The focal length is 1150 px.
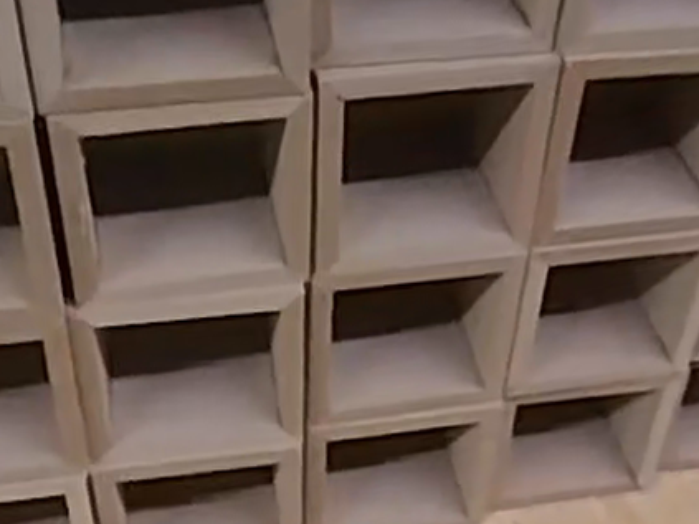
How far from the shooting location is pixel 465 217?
32.5 cm

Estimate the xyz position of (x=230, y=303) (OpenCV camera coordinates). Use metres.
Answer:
(-0.031, 0.011, 0.306)

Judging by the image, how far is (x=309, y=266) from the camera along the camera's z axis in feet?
0.998

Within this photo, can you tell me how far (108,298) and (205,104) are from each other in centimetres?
6.3

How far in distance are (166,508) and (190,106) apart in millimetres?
162

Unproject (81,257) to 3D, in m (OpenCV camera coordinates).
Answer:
(-0.066, -0.001, 0.289)

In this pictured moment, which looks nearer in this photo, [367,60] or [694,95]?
[367,60]

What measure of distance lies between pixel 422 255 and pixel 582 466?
13.6 centimetres

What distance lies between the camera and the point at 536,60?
280 millimetres

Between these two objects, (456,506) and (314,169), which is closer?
(314,169)

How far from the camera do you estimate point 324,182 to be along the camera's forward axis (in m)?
0.288

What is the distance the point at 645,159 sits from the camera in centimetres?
34.7

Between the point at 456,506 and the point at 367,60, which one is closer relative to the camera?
the point at 367,60

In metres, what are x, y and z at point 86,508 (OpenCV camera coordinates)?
(-0.077, 0.072, 0.346)

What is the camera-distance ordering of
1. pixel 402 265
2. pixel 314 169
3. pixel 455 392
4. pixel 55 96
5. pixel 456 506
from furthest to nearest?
pixel 456 506 > pixel 455 392 > pixel 402 265 > pixel 314 169 > pixel 55 96

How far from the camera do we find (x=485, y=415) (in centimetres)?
36.0

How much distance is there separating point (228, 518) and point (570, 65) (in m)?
0.189

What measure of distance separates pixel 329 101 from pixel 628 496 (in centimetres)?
20.7

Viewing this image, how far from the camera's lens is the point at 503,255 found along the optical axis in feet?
1.041

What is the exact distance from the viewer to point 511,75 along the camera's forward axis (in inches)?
11.05

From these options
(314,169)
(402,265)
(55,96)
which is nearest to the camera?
(55,96)

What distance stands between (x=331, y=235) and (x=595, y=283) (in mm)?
122

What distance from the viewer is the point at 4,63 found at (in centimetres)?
24.4
